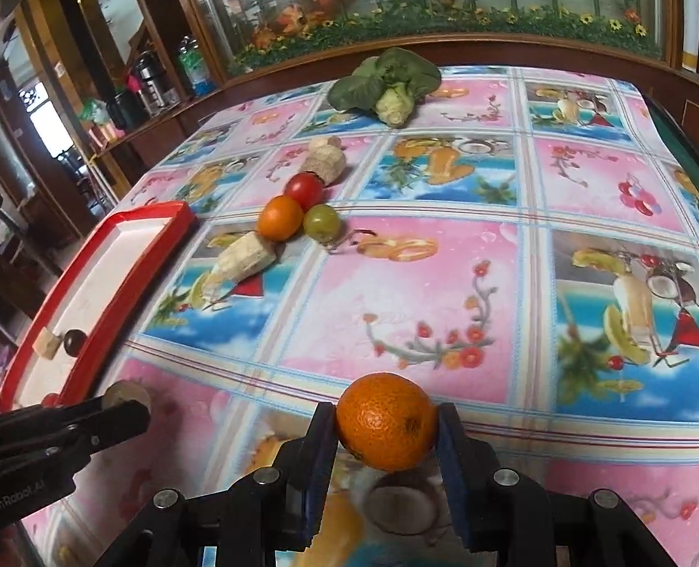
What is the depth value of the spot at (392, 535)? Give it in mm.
110
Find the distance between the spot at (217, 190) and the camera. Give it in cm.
36.6
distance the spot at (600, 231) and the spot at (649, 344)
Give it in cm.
8.8
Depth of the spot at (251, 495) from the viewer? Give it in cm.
6.7
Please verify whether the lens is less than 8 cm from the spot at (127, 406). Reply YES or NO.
NO.
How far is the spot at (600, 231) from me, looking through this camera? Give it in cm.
18.2
